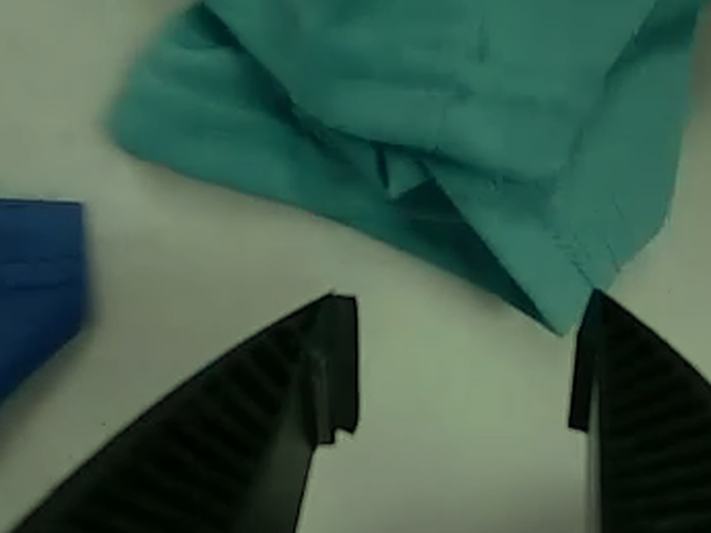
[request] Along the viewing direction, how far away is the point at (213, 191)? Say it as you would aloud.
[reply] Twenty-one centimetres
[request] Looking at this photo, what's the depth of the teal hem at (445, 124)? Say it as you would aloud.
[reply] Seventeen centimetres
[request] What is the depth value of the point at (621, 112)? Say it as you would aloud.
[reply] Eighteen centimetres
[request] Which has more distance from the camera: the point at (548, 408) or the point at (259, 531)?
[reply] The point at (548, 408)
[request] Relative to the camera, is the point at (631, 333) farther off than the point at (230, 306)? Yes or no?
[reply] No
